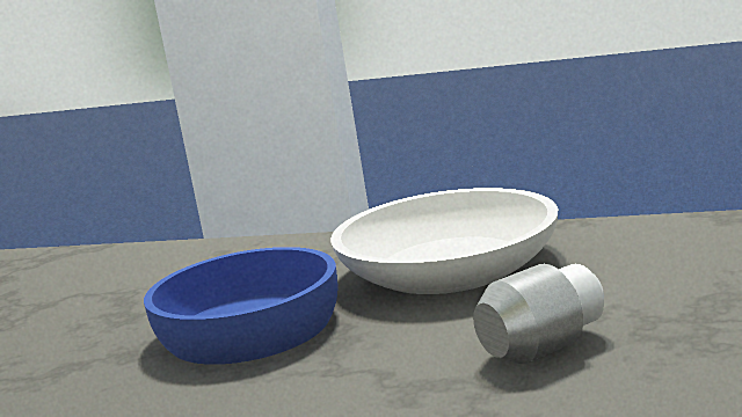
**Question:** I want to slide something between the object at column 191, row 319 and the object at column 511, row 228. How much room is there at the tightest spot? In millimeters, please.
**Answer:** 4

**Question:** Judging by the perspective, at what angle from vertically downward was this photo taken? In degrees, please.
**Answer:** 74

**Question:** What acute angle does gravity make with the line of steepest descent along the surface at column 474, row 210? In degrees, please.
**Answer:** 35

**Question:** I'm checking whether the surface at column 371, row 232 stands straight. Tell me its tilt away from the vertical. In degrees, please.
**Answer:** 34

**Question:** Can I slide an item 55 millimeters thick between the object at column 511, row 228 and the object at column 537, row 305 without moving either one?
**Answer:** no

